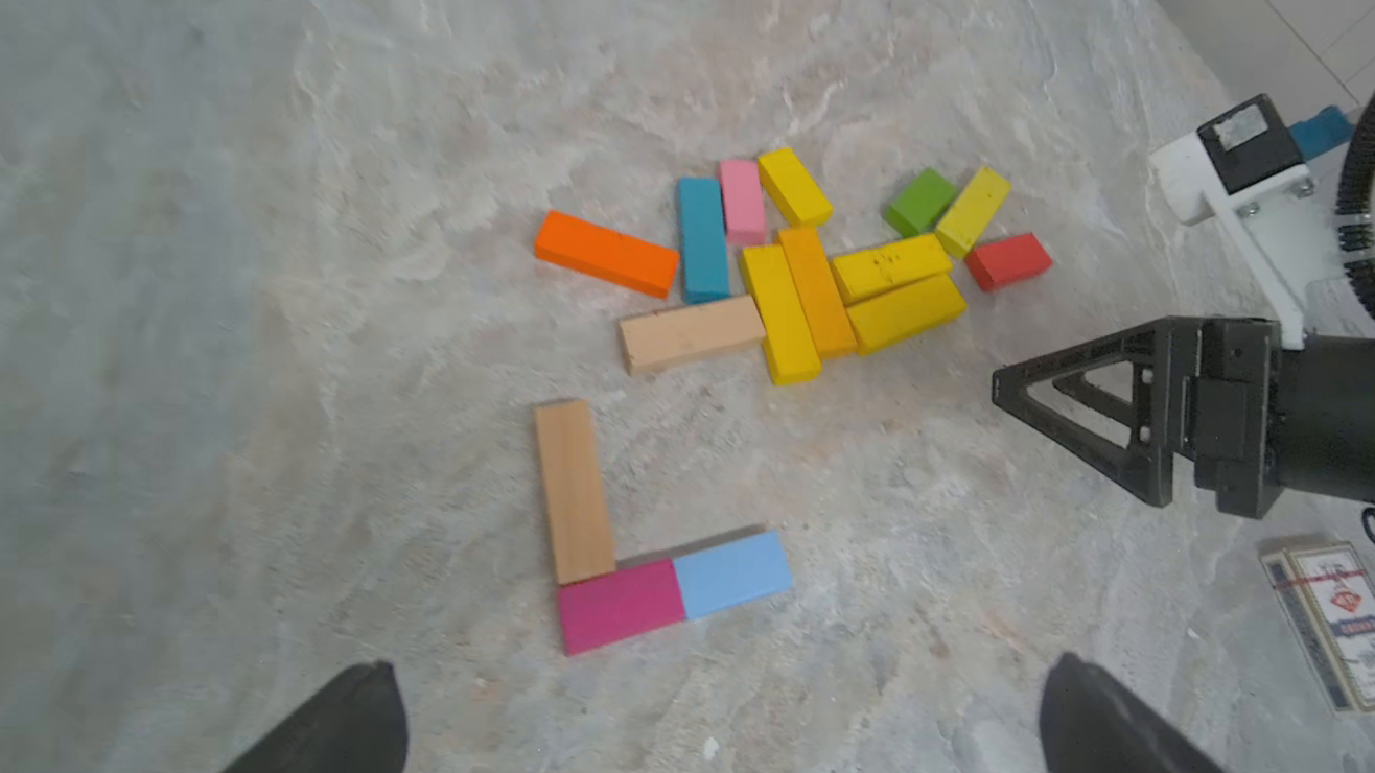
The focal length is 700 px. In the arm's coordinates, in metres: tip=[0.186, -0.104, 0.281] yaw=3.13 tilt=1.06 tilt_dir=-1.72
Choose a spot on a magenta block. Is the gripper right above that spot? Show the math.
Magenta block: at (618, 606)
Going straight down, the gripper lands at: (584, 754)
Gap right in the picture ≈ 0.008 m
Gap up in the picture ≈ 0.056 m
Picture right, in the arm's axes = (cos(yaw), sin(yaw)) = (cos(3.13), sin(3.13)) = (-1.000, 0.012)
Picture up, in the arm's axes = (-sin(yaw), cos(yaw)) = (-0.012, -1.000)
Move = gap right * picture right + gap up * picture up = 0.008 * (-1.000, 0.012) + 0.056 * (-0.012, -1.000) = (-0.009, -0.056) m
Goal = tip + move = (0.186, -0.104) + (-0.009, -0.056) = (0.177, -0.160) m
Length of the move = sqrt((-0.009)^2 + (-0.056)^2) = 0.057 m
Lined up (within 0.02 m)? 0.057 >= 0.02, so no
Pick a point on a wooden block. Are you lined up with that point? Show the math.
Wooden block: at (574, 491)
Going straight down, the gripper lands at: (584, 754)
Gap right in the picture ≈ -0.018 m
Gap up in the picture ≈ 0.107 m
Picture right, in the arm's axes = (cos(yaw), sin(yaw)) = (cos(3.13), sin(3.13)) = (-1.000, 0.012)
Picture up, in the arm's axes = (-sin(yaw), cos(yaw)) = (-0.012, -1.000)
Move = gap right * picture right + gap up * picture up = -0.018 * (-1.000, 0.012) + 0.107 * (-0.012, -1.000) = (0.017, -0.107) m
Goal = tip + move = (0.186, -0.104) + (0.017, -0.107) = (0.203, -0.211) m
Length of the move = sqrt(0.017^2 + (-0.107)^2) = 0.108 m
Lined up (within 0.02 m)? 0.108 >= 0.02, so no
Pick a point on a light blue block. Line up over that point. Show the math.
Light blue block: at (732, 570)
Going straight down, the gripper lands at: (584, 754)
Gap right in the picture ≈ 0.065 m
Gap up in the picture ≈ 0.075 m
Picture right, in the arm's axes = (cos(yaw), sin(yaw)) = (cos(3.13), sin(3.13)) = (-1.000, 0.012)
Picture up, in the arm's axes = (-sin(yaw), cos(yaw)) = (-0.012, -1.000)
Move = gap right * picture right + gap up * picture up = 0.065 * (-1.000, 0.012) + 0.075 * (-0.012, -1.000) = (-0.066, -0.074) m
Goal = tip + move = (0.186, -0.104) + (-0.066, -0.074) = (0.120, -0.178) m
Length of the move = sqrt((-0.066)^2 + (-0.074)^2) = 0.099 m
Lined up before moving (within 0.02 m)? 0.099 >= 0.02, so no
